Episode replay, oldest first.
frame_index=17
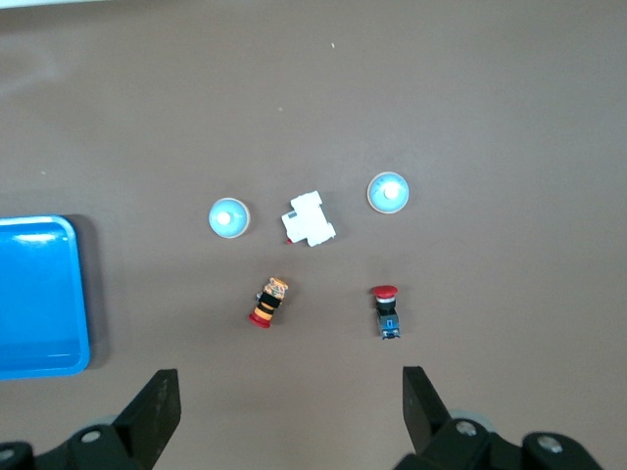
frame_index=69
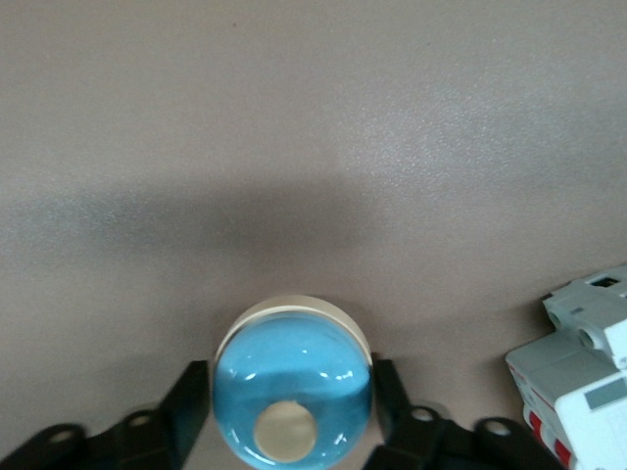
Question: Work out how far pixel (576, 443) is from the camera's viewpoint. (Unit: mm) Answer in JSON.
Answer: {"answer_mm": 123}

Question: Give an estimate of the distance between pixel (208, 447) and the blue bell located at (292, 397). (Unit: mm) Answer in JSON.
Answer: {"answer_mm": 69}

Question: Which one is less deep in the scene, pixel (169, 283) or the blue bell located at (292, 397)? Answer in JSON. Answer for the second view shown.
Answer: {"answer": "blue bell located at (292, 397)"}

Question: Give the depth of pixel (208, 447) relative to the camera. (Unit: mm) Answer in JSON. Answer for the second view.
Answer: {"answer_mm": 163}

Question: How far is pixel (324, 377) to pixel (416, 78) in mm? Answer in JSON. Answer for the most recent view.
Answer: {"answer_mm": 113}

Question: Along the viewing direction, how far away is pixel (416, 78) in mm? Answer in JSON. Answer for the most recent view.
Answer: {"answer_mm": 142}

